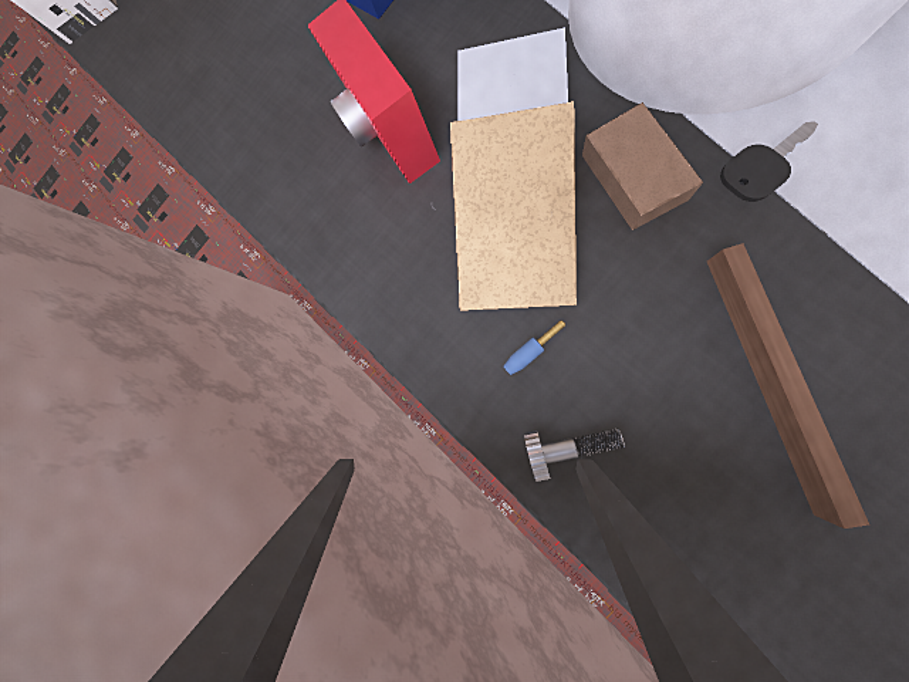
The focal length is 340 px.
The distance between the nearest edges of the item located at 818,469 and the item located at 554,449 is 2.8 in.
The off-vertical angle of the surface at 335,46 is 90°.
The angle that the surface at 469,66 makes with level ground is 0°.
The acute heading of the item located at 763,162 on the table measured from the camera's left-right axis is 39°.
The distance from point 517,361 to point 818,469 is 5.3 in.
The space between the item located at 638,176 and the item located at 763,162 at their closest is 0.7 in.
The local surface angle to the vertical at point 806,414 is 90°.
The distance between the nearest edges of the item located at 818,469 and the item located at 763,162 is 1.2 in.
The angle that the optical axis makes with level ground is 75°.
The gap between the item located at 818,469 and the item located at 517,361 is 3.1 in.
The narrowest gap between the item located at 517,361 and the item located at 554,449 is 1.2 in.
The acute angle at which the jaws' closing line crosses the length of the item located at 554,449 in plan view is 14°.
